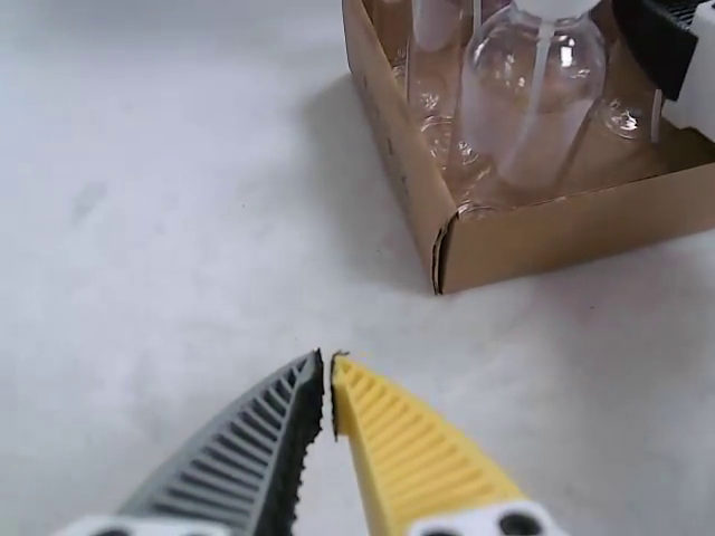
So how far away from us is point (417, 354) in this picture (cm)? A rough figure will do. Reply in plain English.

Approximately 20 cm.

So how far away from us is point (312, 216) in this picture (cm)? A rough figure will do. Reply in plain English.

Approximately 25 cm.

So how far away from us is point (79, 384) in this picture (cm)? A rough figure will do. Reply in plain English.

Approximately 20 cm.

So how far away from us is point (191, 140) in this picture (cm)? A rough figure will do. Reply in plain English.

Approximately 28 cm.

